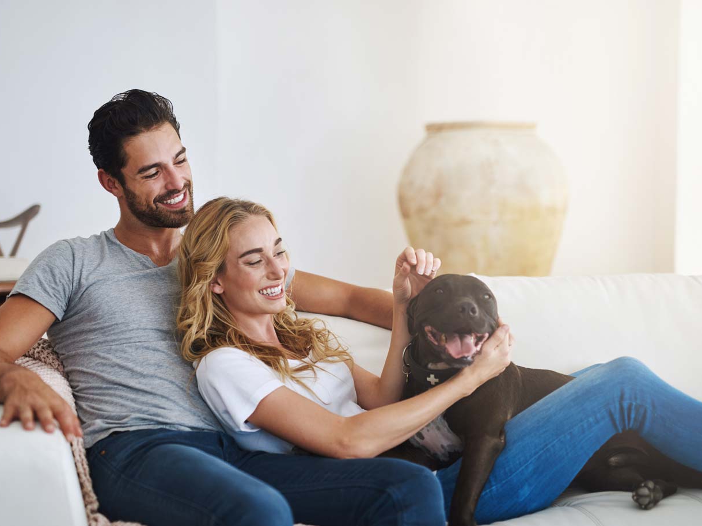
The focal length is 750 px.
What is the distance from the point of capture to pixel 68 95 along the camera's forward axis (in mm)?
4439

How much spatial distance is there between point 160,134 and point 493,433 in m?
1.04

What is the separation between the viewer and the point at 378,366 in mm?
1941

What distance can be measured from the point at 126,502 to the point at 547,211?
3320mm

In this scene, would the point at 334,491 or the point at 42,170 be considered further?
the point at 42,170

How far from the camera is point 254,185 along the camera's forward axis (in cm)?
476

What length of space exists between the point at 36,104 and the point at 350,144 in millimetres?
1929

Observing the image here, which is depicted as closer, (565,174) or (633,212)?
(565,174)

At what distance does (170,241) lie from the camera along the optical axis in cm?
186

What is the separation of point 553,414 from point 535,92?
12.9ft

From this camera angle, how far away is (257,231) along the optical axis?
1.65 metres

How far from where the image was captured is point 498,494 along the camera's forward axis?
151 centimetres

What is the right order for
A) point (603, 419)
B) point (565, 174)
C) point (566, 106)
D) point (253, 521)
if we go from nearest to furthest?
point (253, 521), point (603, 419), point (565, 174), point (566, 106)

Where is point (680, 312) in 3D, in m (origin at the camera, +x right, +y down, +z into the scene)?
(0.89, 0.13, 2.04)

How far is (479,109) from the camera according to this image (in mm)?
5060

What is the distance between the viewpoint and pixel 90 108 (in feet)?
14.6

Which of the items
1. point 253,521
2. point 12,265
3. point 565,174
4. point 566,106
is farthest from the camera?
point 566,106

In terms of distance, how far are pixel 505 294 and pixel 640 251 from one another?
3.60 m

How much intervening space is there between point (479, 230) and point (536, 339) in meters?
2.29

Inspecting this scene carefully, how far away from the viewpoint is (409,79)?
4965 millimetres

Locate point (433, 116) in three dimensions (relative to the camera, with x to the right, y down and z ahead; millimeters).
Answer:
(546, -973, 5003)

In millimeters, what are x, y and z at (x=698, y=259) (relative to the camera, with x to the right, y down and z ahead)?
(2188, -24, 4776)

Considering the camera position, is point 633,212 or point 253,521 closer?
point 253,521
